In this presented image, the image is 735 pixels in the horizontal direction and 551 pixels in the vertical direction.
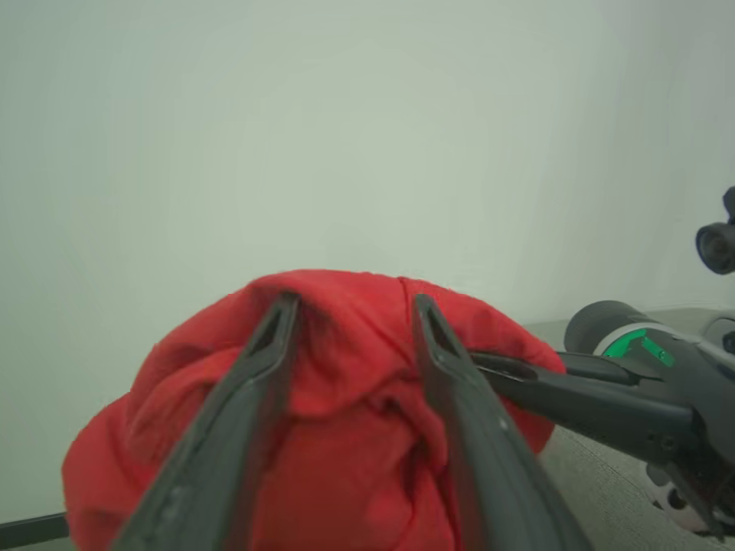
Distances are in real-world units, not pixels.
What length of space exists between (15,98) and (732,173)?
1582 millimetres

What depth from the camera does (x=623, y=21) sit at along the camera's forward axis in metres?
0.711

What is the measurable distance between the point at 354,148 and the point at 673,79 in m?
0.767

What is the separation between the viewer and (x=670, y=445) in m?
0.130

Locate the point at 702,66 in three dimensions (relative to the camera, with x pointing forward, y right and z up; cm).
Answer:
(84.5, 76.5, 47.9)

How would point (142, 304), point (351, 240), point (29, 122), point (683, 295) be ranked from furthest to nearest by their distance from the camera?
point (683, 295) → point (351, 240) → point (142, 304) → point (29, 122)

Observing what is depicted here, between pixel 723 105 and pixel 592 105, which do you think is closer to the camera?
pixel 592 105

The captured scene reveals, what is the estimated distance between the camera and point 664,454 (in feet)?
0.429

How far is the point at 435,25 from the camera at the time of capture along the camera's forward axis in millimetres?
567

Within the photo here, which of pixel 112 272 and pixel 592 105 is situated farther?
pixel 592 105

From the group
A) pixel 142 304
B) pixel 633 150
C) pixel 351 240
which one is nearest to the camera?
pixel 142 304

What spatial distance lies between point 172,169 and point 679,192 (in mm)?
1169

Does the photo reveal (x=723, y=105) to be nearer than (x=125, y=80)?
No

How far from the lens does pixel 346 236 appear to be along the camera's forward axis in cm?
62.3

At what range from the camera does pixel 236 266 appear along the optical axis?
0.558 m

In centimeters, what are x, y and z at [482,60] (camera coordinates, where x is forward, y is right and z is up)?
(61.9, 18.9, 35.2)

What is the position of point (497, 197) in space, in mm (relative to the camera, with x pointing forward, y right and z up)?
(728, 250, 149)

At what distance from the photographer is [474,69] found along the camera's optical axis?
24.38 inches

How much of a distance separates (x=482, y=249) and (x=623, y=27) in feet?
1.634

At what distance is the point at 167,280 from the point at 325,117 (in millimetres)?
329

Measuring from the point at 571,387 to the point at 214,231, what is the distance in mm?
506

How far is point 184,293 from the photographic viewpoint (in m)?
0.534

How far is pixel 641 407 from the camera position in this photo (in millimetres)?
128
